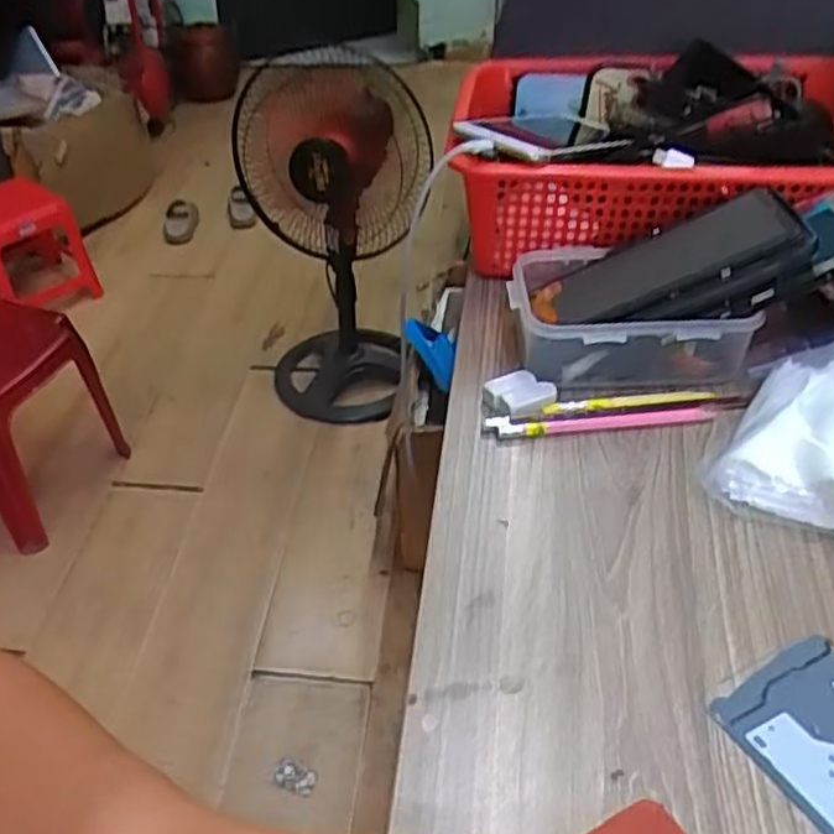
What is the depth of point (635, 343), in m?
0.490
